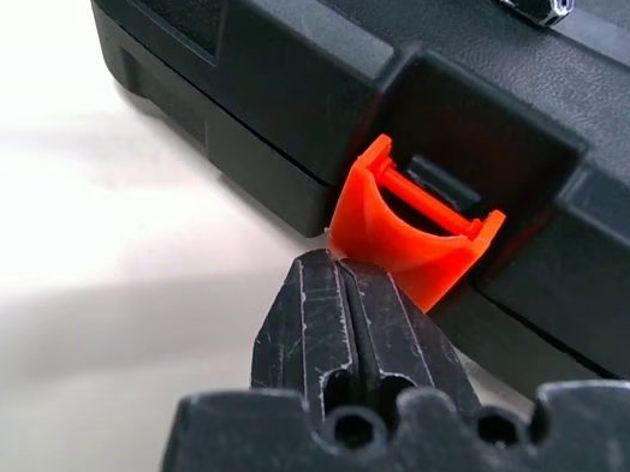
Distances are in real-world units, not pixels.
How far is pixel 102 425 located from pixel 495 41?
0.372 ft

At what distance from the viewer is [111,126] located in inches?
5.44

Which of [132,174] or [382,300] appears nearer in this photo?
[382,300]

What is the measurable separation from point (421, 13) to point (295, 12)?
1.05 inches

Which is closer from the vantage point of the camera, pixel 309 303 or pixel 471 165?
pixel 309 303

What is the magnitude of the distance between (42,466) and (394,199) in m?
0.086

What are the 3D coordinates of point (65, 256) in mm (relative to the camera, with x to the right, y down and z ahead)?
(-60, 5, 112)

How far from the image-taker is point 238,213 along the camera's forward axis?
131mm

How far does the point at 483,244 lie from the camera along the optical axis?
86mm

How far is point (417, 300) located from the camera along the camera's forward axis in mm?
94

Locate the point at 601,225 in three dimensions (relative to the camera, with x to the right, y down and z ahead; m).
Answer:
(0.047, -0.002, 0.079)

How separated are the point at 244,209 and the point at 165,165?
27 mm

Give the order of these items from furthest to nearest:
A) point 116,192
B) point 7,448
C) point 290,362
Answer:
point 116,192 → point 7,448 → point 290,362

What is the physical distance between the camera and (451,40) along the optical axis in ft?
0.313

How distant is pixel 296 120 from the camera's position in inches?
4.06

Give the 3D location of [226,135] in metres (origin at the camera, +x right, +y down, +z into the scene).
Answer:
(-0.023, -0.026, 0.124)

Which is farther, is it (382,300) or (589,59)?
(589,59)

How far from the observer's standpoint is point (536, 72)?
0.097m

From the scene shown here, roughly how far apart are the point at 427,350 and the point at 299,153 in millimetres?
59

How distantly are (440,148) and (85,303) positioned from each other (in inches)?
3.36

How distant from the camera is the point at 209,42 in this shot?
109 mm

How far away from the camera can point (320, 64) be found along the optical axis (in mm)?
91

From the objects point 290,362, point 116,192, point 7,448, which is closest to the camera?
point 290,362
